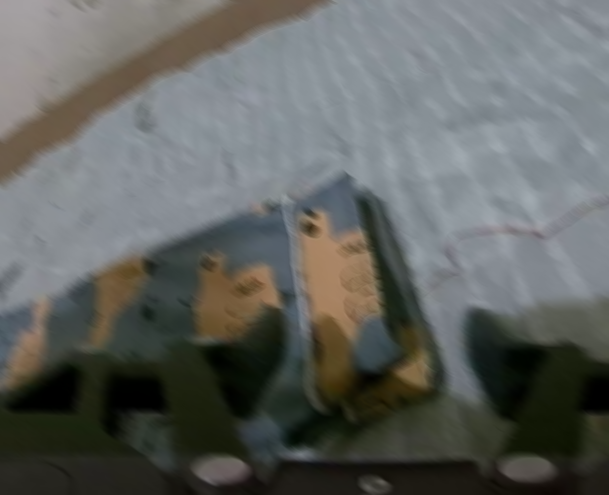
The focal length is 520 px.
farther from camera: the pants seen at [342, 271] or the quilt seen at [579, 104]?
the quilt

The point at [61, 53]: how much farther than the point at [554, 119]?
1178 millimeters

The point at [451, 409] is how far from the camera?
159 millimeters

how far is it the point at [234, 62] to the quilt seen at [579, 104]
403 millimeters

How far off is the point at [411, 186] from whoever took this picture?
255 millimeters

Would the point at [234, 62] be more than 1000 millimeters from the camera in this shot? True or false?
false

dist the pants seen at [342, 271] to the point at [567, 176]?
106 millimeters

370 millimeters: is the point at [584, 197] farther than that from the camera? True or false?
false

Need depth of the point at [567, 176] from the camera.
202 millimeters

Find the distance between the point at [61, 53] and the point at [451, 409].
1617 millimeters

